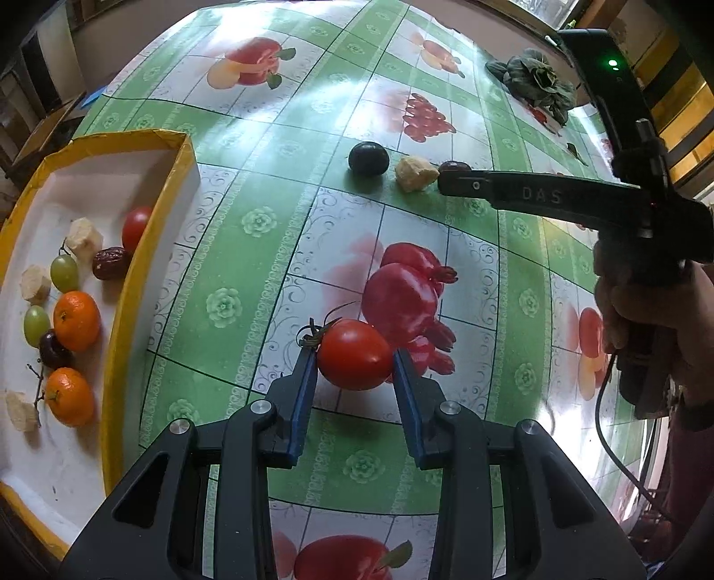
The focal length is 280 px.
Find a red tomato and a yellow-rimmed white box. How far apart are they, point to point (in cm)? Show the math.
Red tomato: pixel (354, 354), depth ~ 10.9 cm
Yellow-rimmed white box: pixel (134, 276), depth ~ 9.9 cm
Offset across the image ~ 10.8 cm
Depth offset = 10.9 - 9.9 = 1.0 cm
Total distance = sqrt(offset across the image**2 + depth offset**2) = sqrt(10.8**2 + 1.0**2) = 10.8 cm
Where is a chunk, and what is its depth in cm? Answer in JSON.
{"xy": [415, 173], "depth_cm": 17.3}
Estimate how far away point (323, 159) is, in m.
0.189
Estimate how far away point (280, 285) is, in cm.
15.3
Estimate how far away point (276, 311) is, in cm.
14.8
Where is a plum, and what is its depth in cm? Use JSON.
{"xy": [368, 158], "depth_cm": 17.4}
